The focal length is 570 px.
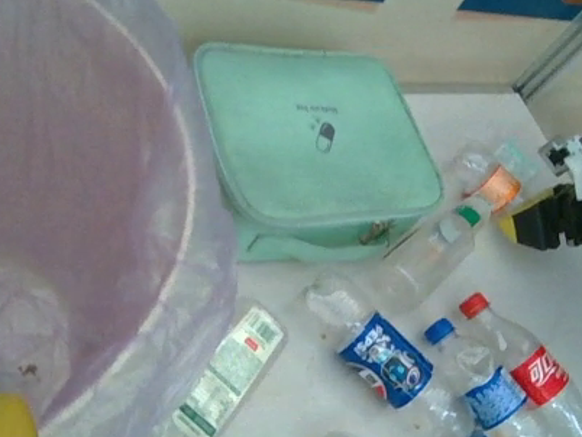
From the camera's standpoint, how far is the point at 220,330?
24.3 centimetres

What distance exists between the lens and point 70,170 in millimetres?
366

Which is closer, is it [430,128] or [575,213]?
[575,213]

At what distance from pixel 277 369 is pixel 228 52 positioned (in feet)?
1.071

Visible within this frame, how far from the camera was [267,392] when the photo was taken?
0.524 metres

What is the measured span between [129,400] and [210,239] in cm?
7.1

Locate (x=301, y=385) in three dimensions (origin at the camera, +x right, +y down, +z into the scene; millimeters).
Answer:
(10, 158, 541)

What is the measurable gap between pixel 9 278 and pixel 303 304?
273 millimetres

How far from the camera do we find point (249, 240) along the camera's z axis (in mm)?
545

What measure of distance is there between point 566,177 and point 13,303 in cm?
71.3

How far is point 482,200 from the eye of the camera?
2.336 ft

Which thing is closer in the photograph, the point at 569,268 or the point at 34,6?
the point at 34,6

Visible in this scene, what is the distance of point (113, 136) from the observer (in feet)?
1.039

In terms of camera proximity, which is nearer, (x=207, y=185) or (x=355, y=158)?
(x=207, y=185)

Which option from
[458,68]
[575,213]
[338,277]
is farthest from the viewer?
[458,68]

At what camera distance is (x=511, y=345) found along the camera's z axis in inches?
23.56

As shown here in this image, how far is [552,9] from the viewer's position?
32.40 inches

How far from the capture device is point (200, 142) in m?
0.261

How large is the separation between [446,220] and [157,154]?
1.544 feet

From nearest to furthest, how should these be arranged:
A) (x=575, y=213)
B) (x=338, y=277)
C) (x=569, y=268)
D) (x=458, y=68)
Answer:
(x=338, y=277), (x=575, y=213), (x=569, y=268), (x=458, y=68)

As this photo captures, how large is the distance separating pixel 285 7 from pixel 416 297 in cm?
35.2

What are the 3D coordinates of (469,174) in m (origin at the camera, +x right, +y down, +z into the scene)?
(0.242, -0.060, 0.764)

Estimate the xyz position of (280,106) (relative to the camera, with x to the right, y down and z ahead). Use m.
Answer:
(-0.011, -0.117, 0.592)
